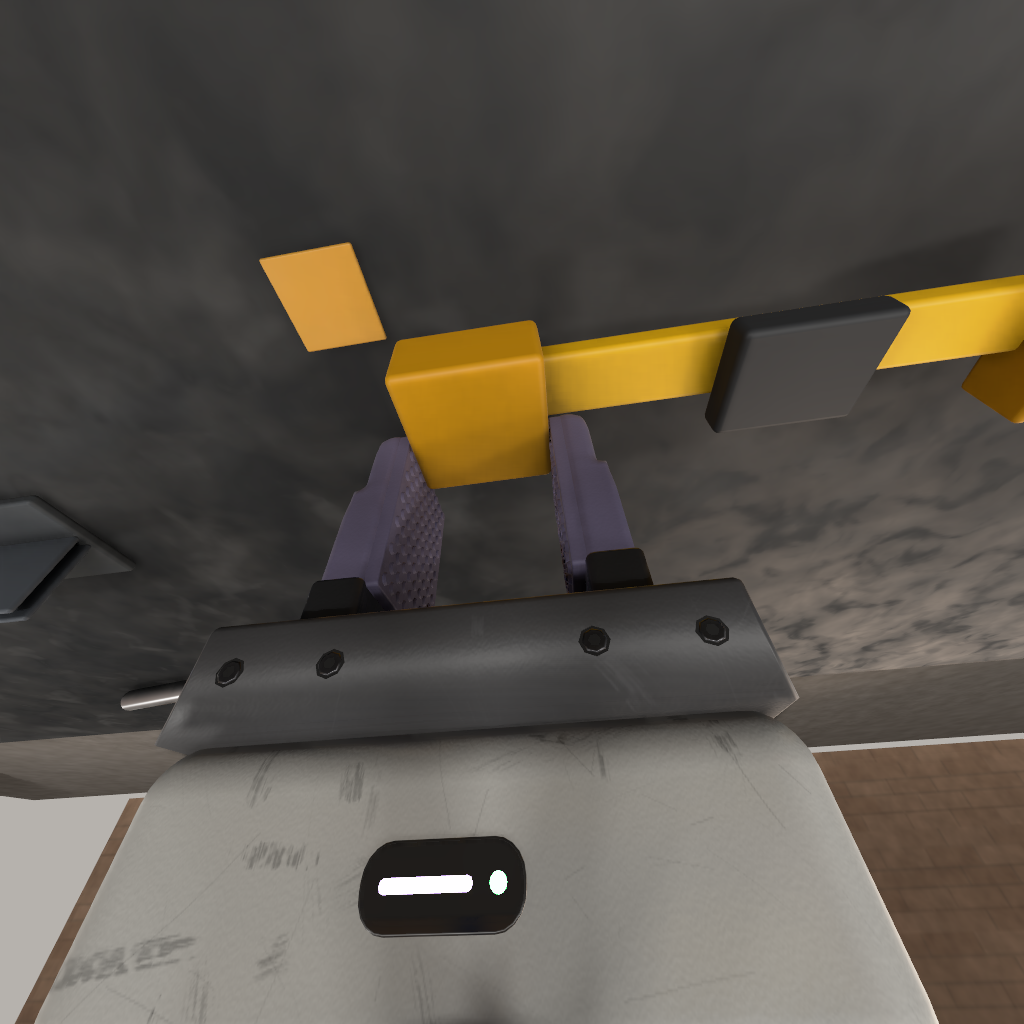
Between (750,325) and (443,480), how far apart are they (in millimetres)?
92

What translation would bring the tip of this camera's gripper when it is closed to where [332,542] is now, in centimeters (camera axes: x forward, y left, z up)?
(9.7, 9.6, -3.1)

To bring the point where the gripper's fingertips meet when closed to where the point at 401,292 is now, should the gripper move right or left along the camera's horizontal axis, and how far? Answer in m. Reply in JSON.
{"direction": "left", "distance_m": 0.030}

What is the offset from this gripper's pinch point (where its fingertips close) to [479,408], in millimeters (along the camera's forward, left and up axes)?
(-27, 1, 14)

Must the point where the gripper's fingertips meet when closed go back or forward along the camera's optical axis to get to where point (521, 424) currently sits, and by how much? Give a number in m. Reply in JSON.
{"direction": "back", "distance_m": 0.022}

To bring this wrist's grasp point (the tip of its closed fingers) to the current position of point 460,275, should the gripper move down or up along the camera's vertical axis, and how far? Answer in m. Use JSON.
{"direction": "up", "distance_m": 0.064}

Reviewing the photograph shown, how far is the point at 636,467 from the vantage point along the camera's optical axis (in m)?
0.193

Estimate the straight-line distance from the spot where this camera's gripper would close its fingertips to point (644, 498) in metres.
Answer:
0.110

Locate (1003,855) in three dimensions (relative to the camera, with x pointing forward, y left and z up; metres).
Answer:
(4.251, -5.298, -3.702)

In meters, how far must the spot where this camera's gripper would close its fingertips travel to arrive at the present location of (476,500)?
0.077

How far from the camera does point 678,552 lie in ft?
0.806

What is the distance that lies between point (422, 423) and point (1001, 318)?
0.526ft

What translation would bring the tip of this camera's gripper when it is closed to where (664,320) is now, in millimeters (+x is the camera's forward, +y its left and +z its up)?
(11, -62, 56)

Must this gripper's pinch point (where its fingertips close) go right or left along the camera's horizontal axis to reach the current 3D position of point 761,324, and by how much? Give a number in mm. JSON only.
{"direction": "right", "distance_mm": 69}

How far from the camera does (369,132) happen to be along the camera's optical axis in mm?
104

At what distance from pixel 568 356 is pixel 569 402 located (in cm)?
1.5

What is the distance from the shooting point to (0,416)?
0.528 ft

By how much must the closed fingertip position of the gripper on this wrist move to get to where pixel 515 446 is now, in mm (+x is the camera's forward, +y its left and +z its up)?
(-17, -8, 6)

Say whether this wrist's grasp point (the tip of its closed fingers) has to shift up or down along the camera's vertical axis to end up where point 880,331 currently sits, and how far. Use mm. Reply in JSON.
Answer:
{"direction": "up", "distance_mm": 32}

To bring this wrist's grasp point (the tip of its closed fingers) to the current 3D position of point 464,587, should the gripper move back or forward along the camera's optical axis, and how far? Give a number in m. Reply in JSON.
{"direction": "forward", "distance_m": 0.136}
